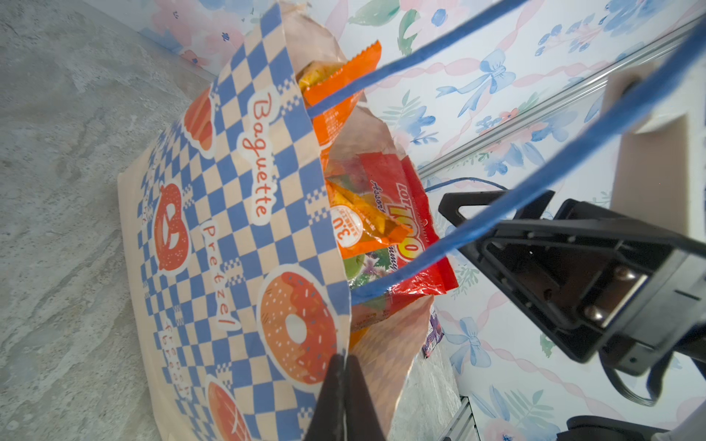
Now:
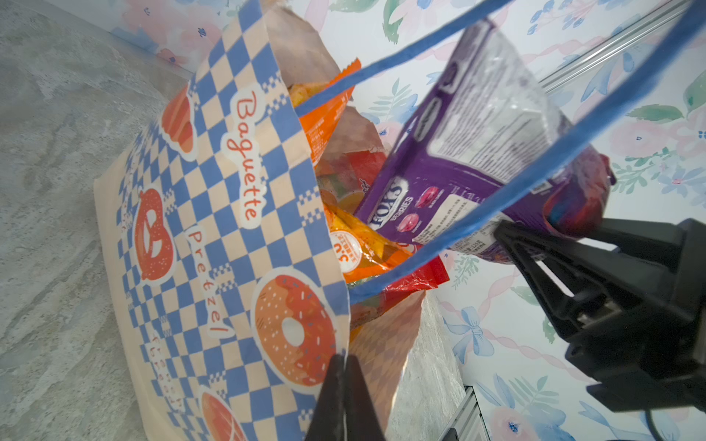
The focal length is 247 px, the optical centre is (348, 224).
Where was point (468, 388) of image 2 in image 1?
[463, 399]
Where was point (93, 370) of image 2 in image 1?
[111, 354]
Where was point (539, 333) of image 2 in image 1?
[536, 346]
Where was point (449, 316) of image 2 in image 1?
[448, 326]
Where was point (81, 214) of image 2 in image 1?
[106, 203]
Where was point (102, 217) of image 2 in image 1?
[127, 208]
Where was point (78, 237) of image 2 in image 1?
[102, 225]
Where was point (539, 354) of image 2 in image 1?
[536, 367]
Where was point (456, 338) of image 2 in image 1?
[453, 347]
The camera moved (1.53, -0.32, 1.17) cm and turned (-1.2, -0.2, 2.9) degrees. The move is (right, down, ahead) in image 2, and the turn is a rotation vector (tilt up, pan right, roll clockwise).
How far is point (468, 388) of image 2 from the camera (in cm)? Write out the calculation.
In image 1: (463, 399)
Lens distortion: small, but non-square pixels can throw off triangulation
Depth by eye ≈ 81.2 cm
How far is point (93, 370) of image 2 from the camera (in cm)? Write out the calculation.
In image 1: (111, 354)
Lens distortion: small, but non-square pixels can throw off triangulation
Depth by eye ≈ 22.6 cm
